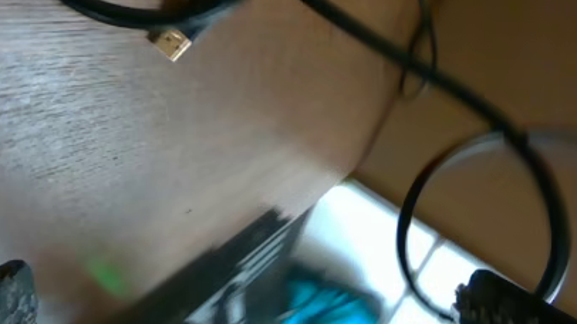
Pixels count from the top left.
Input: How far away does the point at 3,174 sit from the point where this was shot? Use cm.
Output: 17.0 cm
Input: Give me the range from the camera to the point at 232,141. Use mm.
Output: 325 mm
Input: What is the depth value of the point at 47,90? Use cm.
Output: 16.9 cm
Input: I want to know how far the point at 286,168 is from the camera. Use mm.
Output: 452 mm
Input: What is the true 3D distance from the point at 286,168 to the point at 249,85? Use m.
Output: 0.158 m
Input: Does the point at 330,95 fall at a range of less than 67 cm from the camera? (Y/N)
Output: Y
